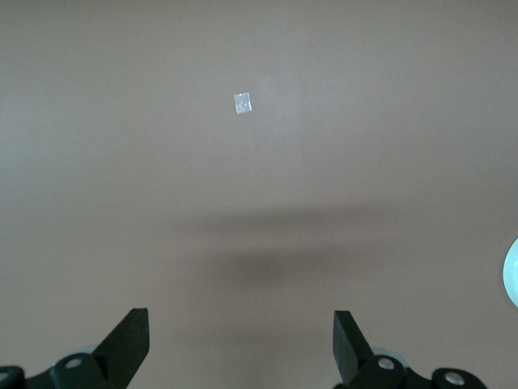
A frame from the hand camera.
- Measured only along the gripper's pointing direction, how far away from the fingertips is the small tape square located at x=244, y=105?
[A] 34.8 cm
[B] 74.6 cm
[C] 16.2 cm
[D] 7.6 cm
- A
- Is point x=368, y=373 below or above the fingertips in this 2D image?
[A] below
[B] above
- A
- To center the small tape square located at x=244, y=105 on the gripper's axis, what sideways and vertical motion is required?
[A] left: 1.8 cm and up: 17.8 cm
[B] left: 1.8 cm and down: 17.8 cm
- A
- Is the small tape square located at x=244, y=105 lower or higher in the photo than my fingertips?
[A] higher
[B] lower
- A
